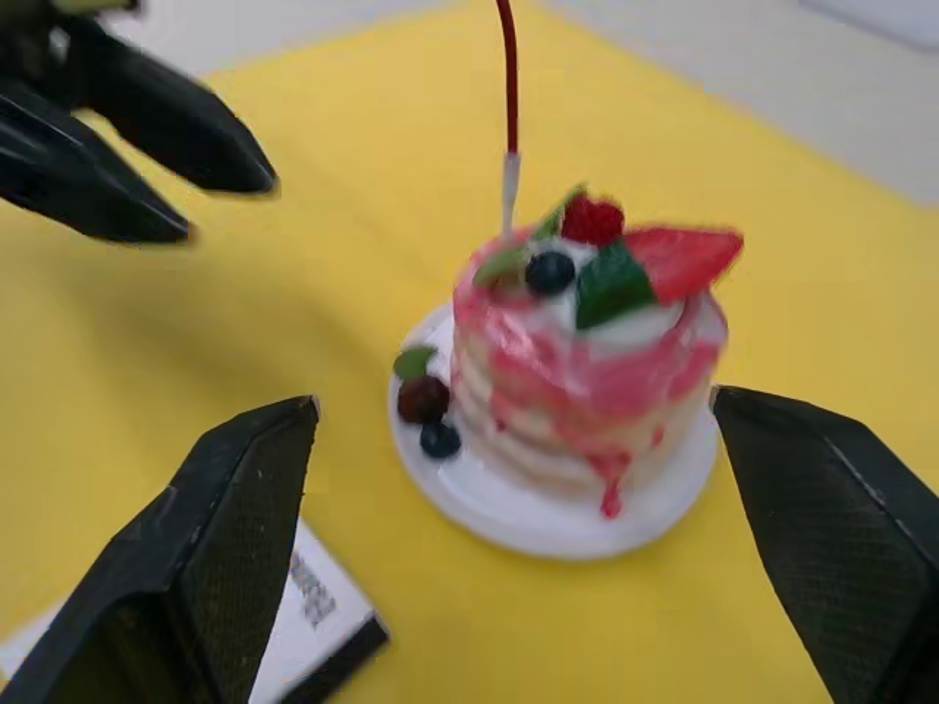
the plate or the cake at pixel (x=592, y=329) nearer to camera
The cake.
What's the grasp width for the cake at pixel (x=592, y=329)?
79 mm.
Estimate, in the real 3D scene, the distance from the cake at pixel (x=592, y=329) to the plate at pixel (x=517, y=517).
69 mm.
